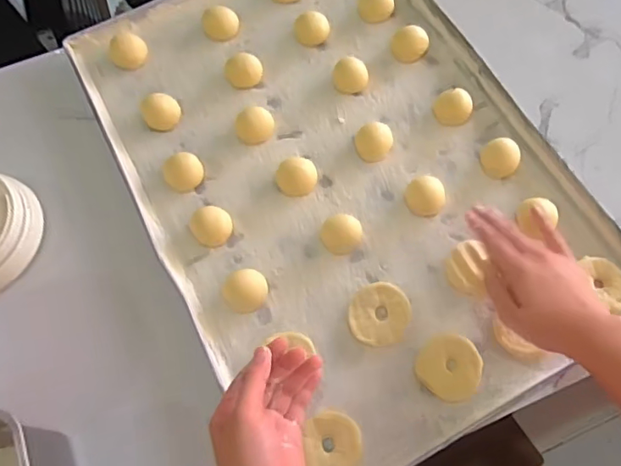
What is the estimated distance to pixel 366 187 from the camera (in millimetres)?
552

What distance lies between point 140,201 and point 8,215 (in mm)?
121

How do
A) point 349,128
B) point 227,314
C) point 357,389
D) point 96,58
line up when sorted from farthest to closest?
point 96,58
point 349,128
point 227,314
point 357,389

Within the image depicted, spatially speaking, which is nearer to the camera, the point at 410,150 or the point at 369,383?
the point at 369,383

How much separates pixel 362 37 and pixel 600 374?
0.468 meters

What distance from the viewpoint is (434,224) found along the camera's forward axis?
0.523 m

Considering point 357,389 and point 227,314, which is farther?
point 227,314

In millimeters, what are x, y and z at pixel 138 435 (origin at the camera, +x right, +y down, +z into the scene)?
(-152, 185, 483)

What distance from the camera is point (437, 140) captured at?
1.843 ft

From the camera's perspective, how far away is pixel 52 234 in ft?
1.931

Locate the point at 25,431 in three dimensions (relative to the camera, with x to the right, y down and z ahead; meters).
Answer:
(-0.210, 0.151, 0.414)

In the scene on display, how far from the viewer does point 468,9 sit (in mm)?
633

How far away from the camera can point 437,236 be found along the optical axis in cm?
51.7

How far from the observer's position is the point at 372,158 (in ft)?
1.842

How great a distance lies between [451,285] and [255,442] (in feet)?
0.811

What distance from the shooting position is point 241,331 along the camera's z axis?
20.06 inches

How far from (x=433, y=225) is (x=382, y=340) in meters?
0.132

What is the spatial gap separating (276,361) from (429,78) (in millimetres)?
382

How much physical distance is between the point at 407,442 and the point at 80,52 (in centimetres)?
57.5

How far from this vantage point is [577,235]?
0.499m

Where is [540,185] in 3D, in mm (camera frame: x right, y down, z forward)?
(247, -51, 521)

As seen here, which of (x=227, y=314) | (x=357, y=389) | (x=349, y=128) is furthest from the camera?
(x=349, y=128)

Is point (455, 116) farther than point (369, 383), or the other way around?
point (455, 116)
